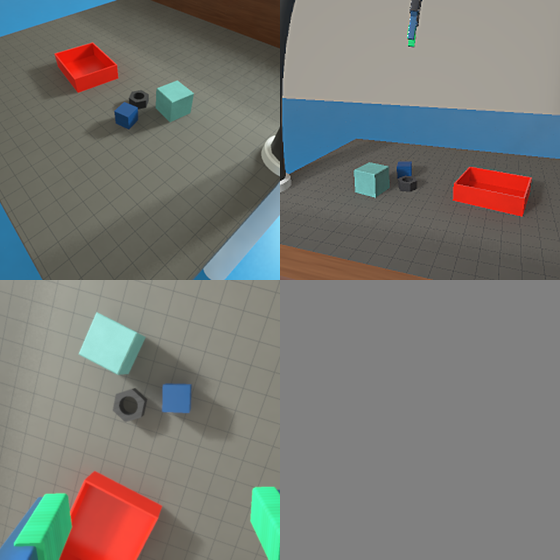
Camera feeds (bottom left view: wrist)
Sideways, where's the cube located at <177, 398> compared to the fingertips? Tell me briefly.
0.9in to the right, approximately.
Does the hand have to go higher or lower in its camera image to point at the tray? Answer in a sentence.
That's a move down.
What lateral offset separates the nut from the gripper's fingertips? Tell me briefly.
Roughly 1.9in to the left.
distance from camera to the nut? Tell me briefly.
Close to 16.9in.
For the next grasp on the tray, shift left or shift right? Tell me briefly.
left
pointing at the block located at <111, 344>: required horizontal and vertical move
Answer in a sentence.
You'd go 2.1in to the left and 1.6in up.
